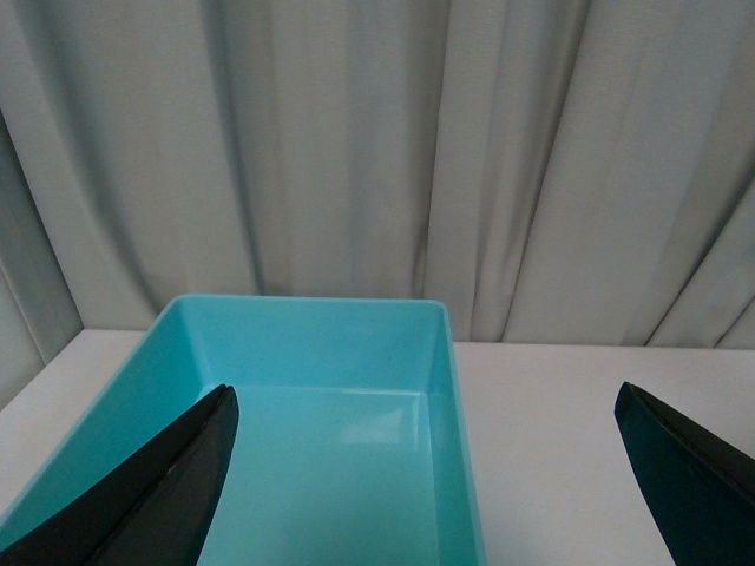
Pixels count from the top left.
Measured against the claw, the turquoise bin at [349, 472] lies left.
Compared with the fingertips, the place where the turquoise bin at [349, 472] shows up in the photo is lower.
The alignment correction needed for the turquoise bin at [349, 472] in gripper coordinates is 3.1 centimeters to the left and 24.9 centimeters down.
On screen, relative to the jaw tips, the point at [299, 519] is lower.
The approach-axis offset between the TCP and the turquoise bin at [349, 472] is 17.8 centimeters.
